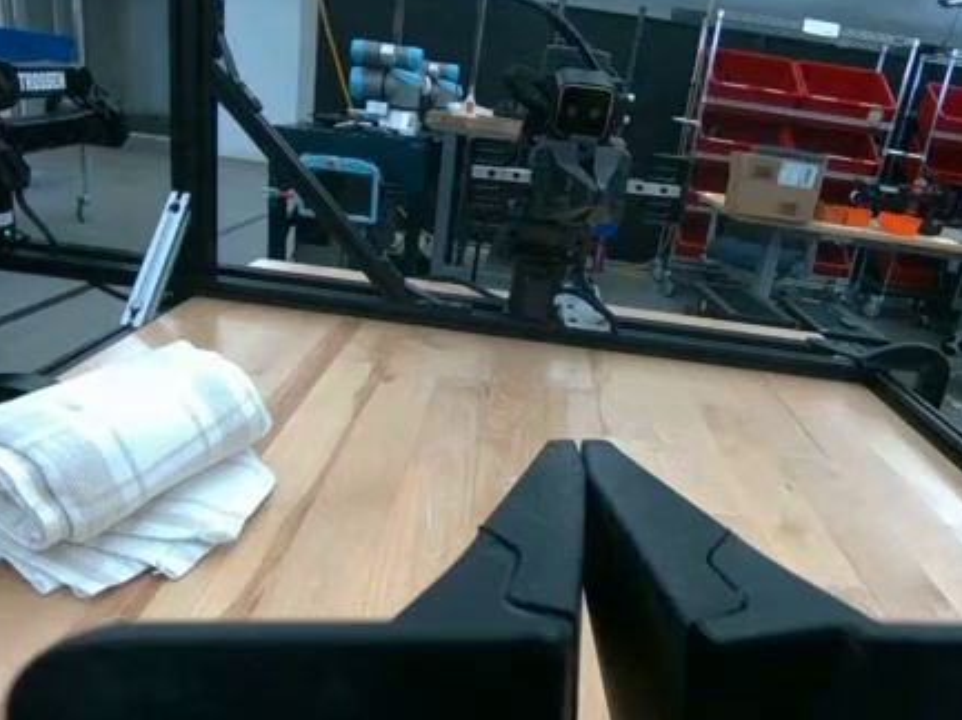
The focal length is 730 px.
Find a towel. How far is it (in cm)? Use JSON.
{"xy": [103, 476], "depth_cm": 33.0}
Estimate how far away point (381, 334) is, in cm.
71.2
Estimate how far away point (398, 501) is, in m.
0.44
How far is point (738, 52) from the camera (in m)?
3.54
